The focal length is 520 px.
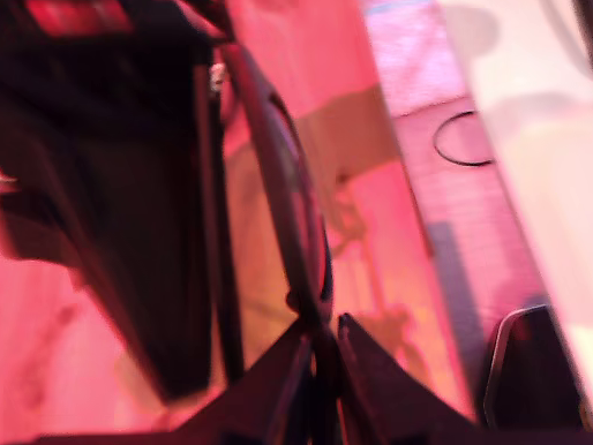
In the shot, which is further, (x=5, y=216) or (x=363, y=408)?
(x=5, y=216)

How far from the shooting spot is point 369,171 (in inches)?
11.53

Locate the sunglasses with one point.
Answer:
(299, 200)

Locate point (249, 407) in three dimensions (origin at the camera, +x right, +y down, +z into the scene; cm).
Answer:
(-0.8, 3.1, 8.8)

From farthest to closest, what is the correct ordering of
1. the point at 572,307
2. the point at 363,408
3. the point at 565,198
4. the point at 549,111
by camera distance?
the point at 549,111
the point at 565,198
the point at 572,307
the point at 363,408

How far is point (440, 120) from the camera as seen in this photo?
3.468 ft

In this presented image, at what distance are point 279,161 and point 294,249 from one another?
1.8cm

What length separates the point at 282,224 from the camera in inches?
4.13

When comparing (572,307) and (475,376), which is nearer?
(572,307)

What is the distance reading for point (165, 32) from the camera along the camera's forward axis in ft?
0.412

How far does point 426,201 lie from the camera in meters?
1.002

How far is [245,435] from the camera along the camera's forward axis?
79 millimetres

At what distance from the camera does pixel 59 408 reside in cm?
29.4

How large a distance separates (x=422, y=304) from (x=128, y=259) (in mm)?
165

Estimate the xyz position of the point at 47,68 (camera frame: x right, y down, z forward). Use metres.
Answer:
(-0.055, -0.034, 0.116)

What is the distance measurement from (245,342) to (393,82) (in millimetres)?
959

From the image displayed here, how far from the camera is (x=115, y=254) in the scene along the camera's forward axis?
0.119m
